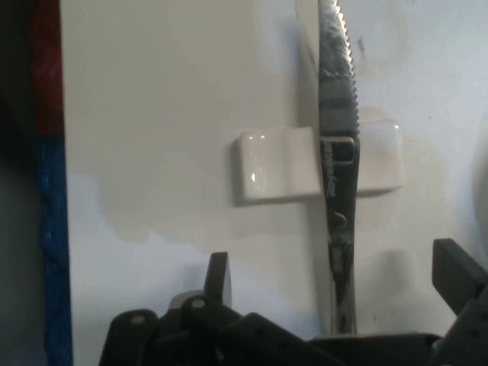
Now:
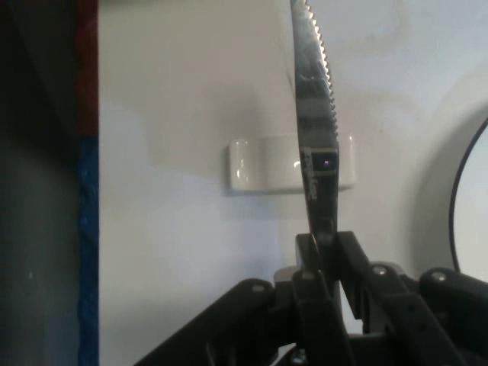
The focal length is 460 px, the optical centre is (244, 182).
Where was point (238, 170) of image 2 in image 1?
[252, 171]
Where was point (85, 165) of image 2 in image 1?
[47, 170]
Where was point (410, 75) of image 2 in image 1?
[462, 46]
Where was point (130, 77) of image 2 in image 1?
[105, 55]
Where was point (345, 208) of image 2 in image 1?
[389, 214]
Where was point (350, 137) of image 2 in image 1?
[396, 126]
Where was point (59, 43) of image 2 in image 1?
[11, 27]
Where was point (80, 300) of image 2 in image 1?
[47, 328]
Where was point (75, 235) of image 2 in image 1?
[38, 251]
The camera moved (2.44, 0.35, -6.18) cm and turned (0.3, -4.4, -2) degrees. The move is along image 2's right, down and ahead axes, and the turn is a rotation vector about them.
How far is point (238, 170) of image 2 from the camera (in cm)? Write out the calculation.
Match in image 1: (252, 171)
Lens distortion: small
With the camera's turn undone = (252, 171) rotated by (-0.3, 4.4, 2) degrees = (288, 174)
Shift in x = 288 - 238 = 50 px
Pixels from centre = 288 - 244 = 44 px
Depth = (focal length * move right - pixels from centre * move ahead) / shift = (460 * 2.44 - 44 * (-6.18)) / 50 = (1122.4 - (-271.92)) / 50 = 1394.32 / 50 = 27.9 cm
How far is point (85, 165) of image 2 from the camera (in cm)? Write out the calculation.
Match in image 1: (47, 170)
Lens distortion: small
With the camera's turn undone = (47, 170) rotated by (-0.3, 4.4, 2) degrees = (88, 167)
Shift in x = 88 - 85 = 3 px, too small to triangulate
Depth by eye ~ 51.8 cm
